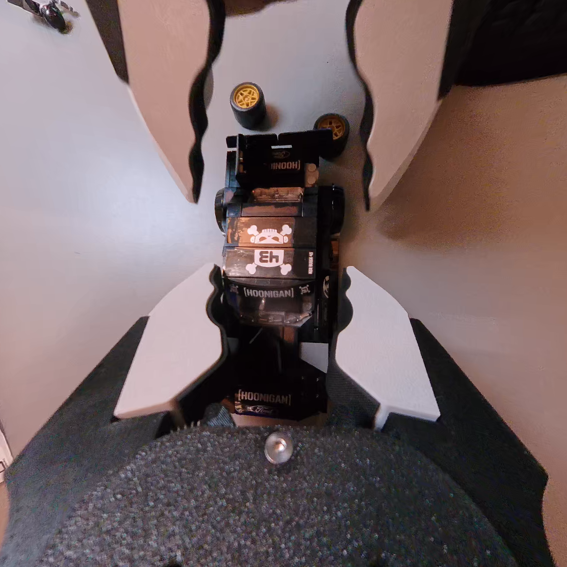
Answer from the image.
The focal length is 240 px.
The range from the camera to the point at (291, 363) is 5.0 inches.
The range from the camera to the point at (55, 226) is 7.1 inches.
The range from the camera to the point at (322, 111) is 6.8 inches.
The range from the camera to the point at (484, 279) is 5.9 inches.
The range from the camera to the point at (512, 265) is 5.9 inches.
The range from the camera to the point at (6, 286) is 7.0 inches.
